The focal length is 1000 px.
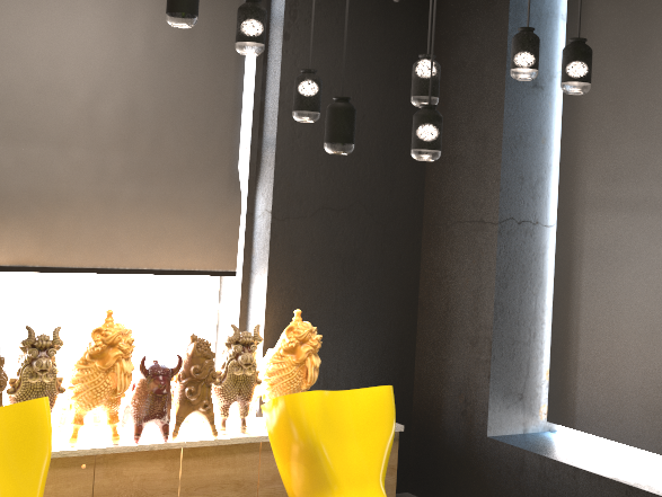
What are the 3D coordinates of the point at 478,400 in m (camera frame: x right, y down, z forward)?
(0.85, 0.87, 5.89)

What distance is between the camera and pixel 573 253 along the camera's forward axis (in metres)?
5.87

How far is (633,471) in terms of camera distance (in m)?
5.27

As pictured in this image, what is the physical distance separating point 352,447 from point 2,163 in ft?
7.44

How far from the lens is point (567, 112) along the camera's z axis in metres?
5.92

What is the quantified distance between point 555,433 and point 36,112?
138 inches

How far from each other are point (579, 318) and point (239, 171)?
84.5 inches

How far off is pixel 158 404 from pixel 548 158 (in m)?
2.71

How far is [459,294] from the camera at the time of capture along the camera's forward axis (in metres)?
6.05

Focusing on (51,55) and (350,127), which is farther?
(51,55)

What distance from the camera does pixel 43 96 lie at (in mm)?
5166

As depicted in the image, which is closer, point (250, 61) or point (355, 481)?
point (355, 481)

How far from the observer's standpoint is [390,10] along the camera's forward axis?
6.10 m

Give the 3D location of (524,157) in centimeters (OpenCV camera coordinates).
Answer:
(113, -54, 586)

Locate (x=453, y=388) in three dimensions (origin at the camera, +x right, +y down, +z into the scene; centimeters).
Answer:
(73, 82, 607)

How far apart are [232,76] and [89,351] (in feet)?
6.27

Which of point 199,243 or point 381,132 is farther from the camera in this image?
point 381,132

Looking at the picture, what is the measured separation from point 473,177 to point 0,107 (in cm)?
273

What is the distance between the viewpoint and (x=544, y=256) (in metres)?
5.99

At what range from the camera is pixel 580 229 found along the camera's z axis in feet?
19.1

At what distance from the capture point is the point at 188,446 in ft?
16.6

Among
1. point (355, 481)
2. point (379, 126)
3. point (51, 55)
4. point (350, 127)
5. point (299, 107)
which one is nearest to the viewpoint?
point (350, 127)

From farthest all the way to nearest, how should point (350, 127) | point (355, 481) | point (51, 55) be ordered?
point (51, 55) > point (355, 481) > point (350, 127)
